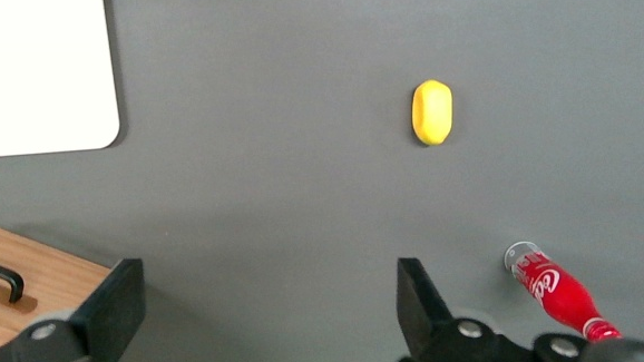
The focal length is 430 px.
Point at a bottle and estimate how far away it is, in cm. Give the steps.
Position in the image: (560, 294)
Opposite edges: (546, 311), (576, 281)
Apparent span = sqrt((576 - 546)^2 + (311 - 281)^2) = 42 px
Actual span ≈ 4.8 cm
Depth = focal length * actual span / apparent span = 430 * 4.8 / 42 = 49.1 cm
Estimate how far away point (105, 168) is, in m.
0.612
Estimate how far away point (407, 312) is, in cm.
12.5
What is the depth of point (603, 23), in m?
0.565
